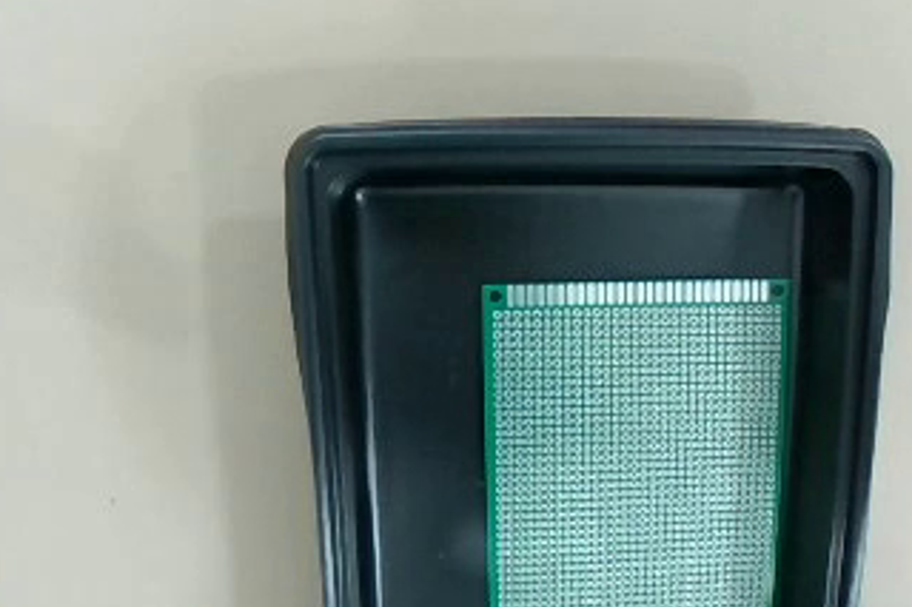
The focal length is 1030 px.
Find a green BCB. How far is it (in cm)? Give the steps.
Pixel: (631, 491)
Endpoints: (488, 497), (779, 497)
Size in pixels = 779 - 488 = 291 px
True size ~ 7.9 cm
Depth = focal length * true size / size in pixels = 1030 * 7.9 / 291 = 28.0 cm
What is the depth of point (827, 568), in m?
0.25
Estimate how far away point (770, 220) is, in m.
0.24
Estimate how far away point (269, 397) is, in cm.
25.7
